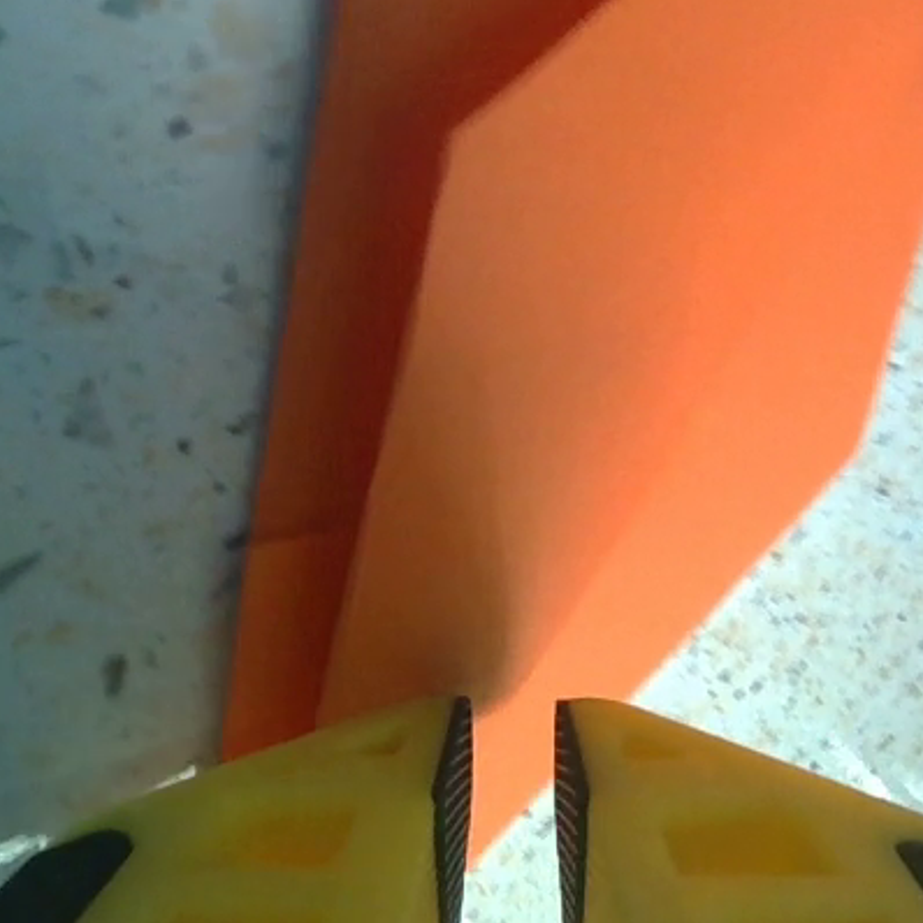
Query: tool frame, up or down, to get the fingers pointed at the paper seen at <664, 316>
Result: Up
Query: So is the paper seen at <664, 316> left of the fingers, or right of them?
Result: Right
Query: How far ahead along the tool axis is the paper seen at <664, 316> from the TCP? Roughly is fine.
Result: Around 2 cm
